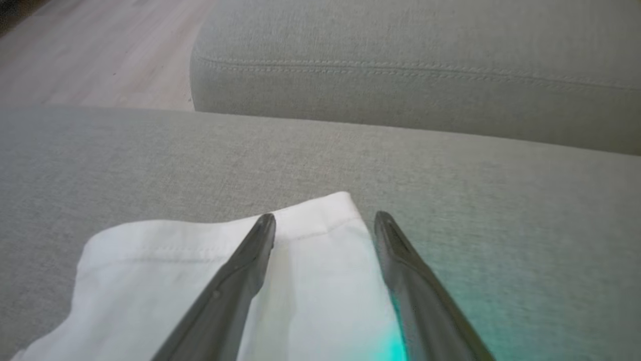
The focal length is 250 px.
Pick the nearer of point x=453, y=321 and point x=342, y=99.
point x=453, y=321
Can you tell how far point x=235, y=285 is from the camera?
0.073 m
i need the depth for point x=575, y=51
0.200 m
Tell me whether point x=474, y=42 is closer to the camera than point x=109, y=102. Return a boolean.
true
